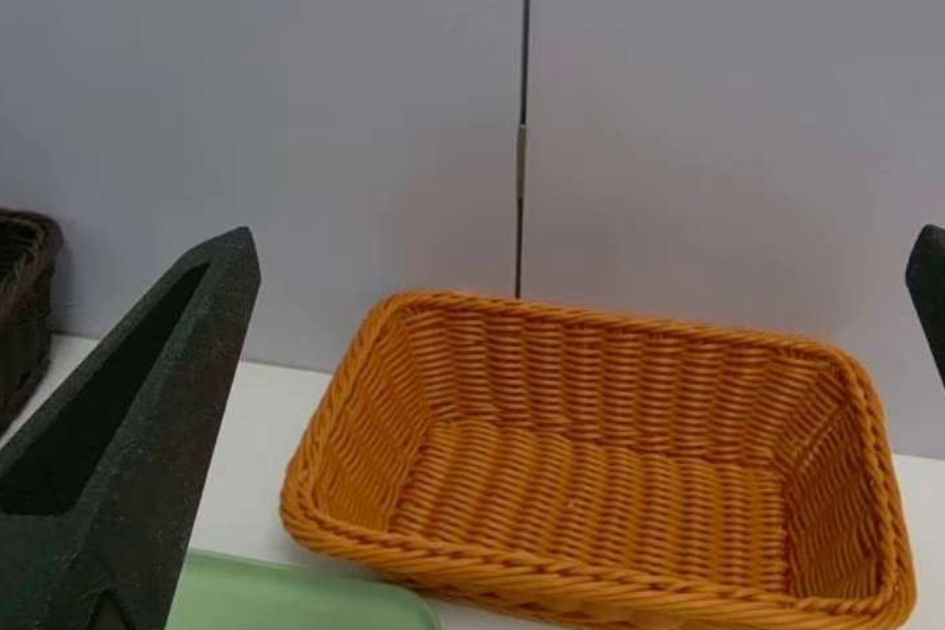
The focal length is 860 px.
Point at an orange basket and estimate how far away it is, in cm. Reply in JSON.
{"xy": [605, 471], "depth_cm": 53.2}
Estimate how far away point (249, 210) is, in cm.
54.0
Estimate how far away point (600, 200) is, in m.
0.491
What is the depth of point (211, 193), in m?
0.537
